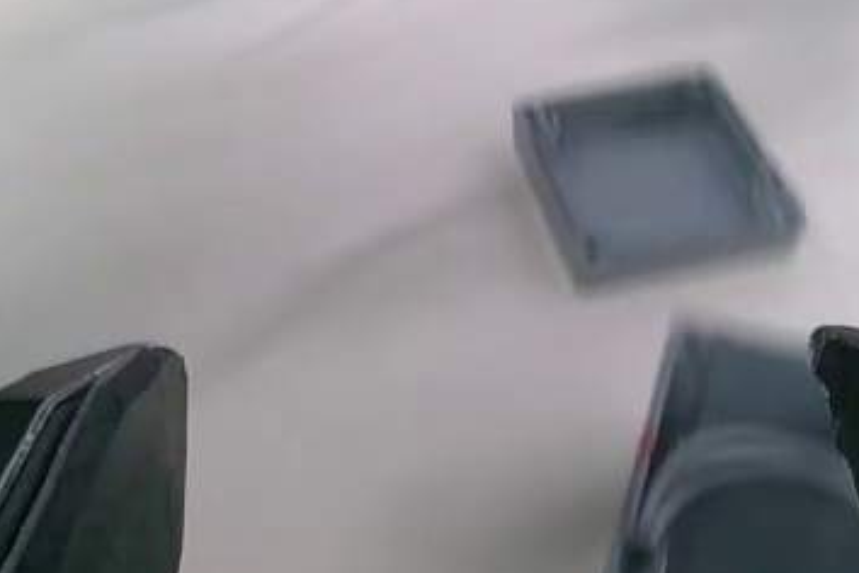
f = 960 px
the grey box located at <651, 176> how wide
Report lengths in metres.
0.07 metres

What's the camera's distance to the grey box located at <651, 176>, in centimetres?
30 centimetres

